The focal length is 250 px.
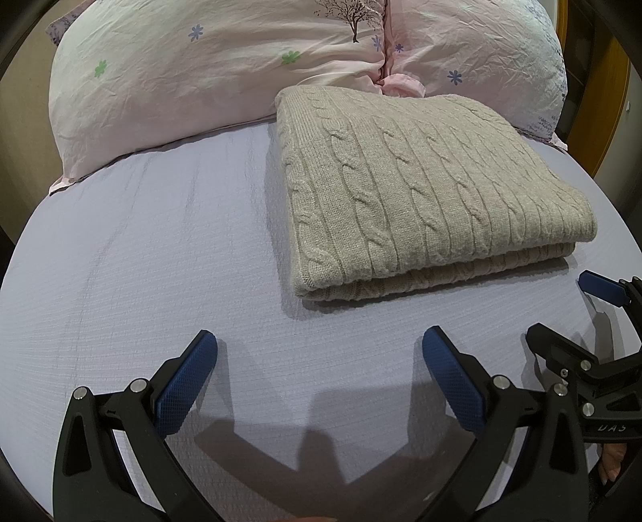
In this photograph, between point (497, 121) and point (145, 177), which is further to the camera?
point (145, 177)

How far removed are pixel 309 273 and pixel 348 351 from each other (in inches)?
1.63

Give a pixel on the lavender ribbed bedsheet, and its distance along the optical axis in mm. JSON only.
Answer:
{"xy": [140, 261], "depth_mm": 141}

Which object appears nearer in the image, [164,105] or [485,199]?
[485,199]

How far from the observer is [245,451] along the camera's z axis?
3.19 inches

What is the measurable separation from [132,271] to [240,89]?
0.211m

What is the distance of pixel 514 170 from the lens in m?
0.122

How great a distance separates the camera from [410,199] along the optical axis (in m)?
0.102

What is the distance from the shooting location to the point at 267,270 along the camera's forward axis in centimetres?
13.6

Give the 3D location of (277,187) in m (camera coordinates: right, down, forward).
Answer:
(-0.031, -0.056, 0.177)

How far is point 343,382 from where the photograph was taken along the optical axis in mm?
101

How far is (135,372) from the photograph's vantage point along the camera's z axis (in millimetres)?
98

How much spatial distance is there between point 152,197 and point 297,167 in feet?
0.512

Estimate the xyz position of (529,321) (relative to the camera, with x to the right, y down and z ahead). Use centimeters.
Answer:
(13.1, 3.6, 11.1)

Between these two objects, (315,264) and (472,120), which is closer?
(315,264)

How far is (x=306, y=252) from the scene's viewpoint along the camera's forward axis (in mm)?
102

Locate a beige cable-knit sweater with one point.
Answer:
(421, 180)

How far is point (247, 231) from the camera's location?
0.153m

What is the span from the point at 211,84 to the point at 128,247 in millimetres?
185
